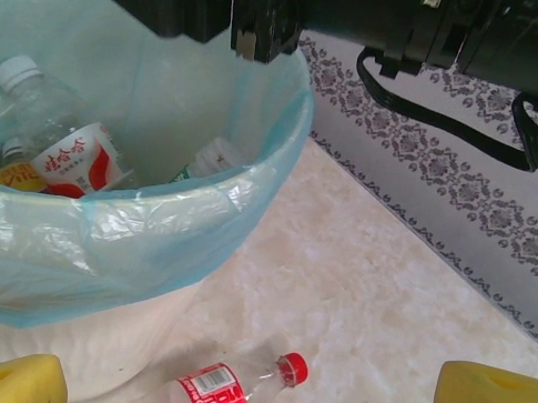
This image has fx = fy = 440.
### Tell me if the gripper is on the right or left side of the pale turquoise bag liner near <67, 250> as shown in the photo.
right

### Say the robot moves its gripper 2 inches forward in the direction it's pointing. Would the fingertips end up short of where they'd be level with the pale turquoise bag liner near <67, 250>? Write 1 for yes and 0 for no.
1

